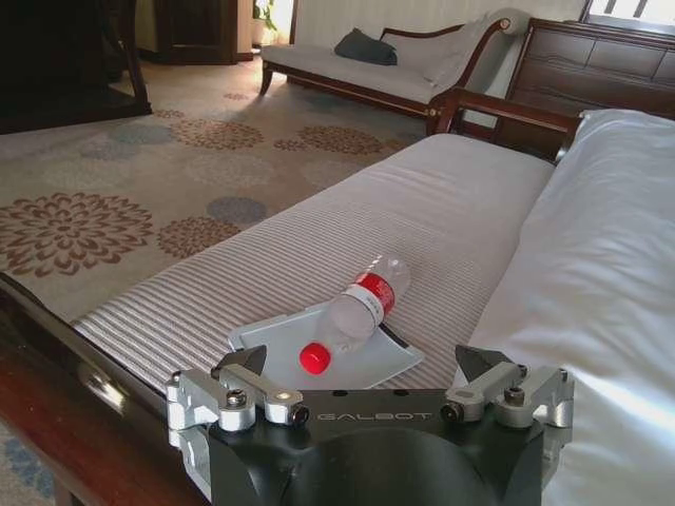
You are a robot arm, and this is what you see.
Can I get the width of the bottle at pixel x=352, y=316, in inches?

roughly 2.3 inches

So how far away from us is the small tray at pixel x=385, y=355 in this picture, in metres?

It's about 0.503 metres away.

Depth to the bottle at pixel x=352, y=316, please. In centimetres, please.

Close to 48.8 centimetres.

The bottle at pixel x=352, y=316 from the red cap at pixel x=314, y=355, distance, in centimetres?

Straight line: 6.8 centimetres.

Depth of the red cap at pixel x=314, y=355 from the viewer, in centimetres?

Somewhere near 44.8 centimetres.

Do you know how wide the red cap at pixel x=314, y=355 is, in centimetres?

Maybe 3.2 centimetres.

